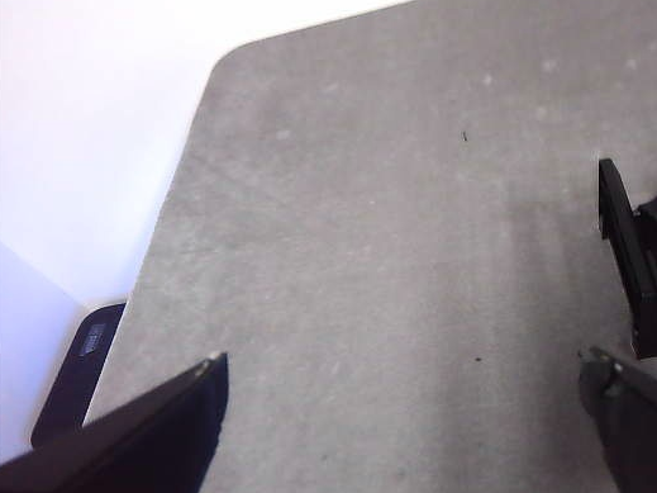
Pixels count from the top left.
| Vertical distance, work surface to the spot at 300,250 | 0.0 centimeters |
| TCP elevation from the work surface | 27.2 centimeters |
